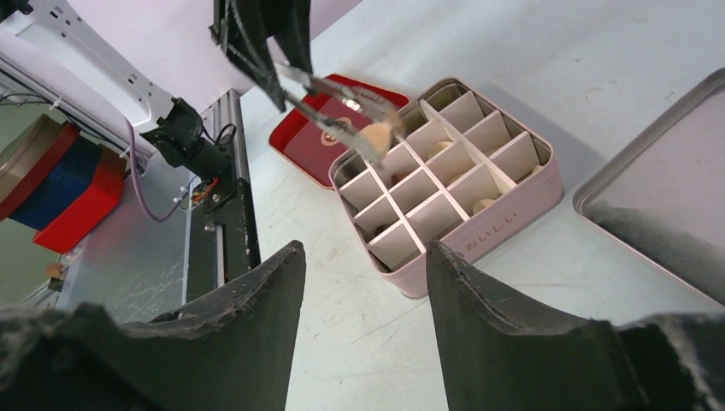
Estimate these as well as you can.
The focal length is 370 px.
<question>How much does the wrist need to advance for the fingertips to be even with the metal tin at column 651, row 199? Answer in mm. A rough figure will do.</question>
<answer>The metal tin at column 651, row 199: 109 millimeters.</answer>
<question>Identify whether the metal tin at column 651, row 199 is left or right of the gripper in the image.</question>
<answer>The metal tin at column 651, row 199? right.</answer>
